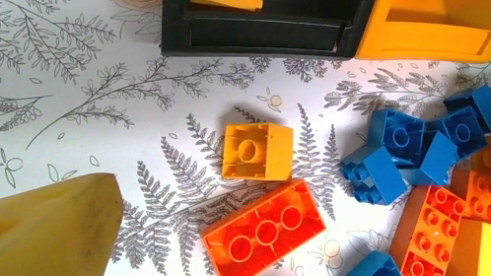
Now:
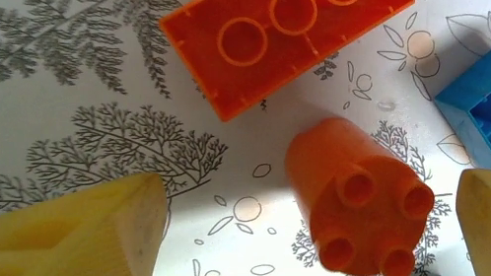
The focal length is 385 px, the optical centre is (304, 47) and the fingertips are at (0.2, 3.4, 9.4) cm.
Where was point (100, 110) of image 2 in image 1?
out of view
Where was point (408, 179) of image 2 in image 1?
out of view
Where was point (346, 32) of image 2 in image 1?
[291, 244]
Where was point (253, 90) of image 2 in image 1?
out of view
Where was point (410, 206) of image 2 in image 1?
out of view
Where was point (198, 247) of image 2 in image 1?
out of view
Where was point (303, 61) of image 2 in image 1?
[269, 260]
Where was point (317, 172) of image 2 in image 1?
out of view
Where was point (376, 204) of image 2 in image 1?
out of view
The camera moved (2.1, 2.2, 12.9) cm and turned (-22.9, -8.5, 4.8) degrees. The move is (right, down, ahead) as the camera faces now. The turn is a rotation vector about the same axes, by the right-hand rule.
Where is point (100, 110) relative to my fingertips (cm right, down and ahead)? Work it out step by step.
Match in image 1: out of view, so can't triangulate
Depth by eye: about 11.6 cm
Right of the camera = (x - centre x) * depth / focal length = (100 - 304) * 11.6 / 385 = -6.1 cm
Down from the camera = (y - centre y) * depth / focal length = (110 - 47) * 11.6 / 385 = 1.9 cm
From the fingertips = (right, down, depth) - fingertips = (-6.1, 1.9, 11.6) - (0.2, 3.4, 9.4) = (-6.3, -1.5, 2.2) cm
Between the fingers? no
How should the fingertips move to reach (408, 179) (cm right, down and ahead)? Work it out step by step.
Match in image 1: out of view, so can't triangulate
Depth by eye: about 9.1 cm
Right of the camera = (x - centre x) * depth / focal length = (408 - 304) * 9.1 / 385 = 2.5 cm
Down from the camera = (y - centre y) * depth / focal length = (179 - 47) * 9.1 / 385 = 3.1 cm
From the fingertips = (right, down, depth) - fingertips = (2.5, 3.1, 9.1) - (0.2, 3.4, 9.4) = (2.3, -0.3, -0.3) cm
Between the fingers? maybe
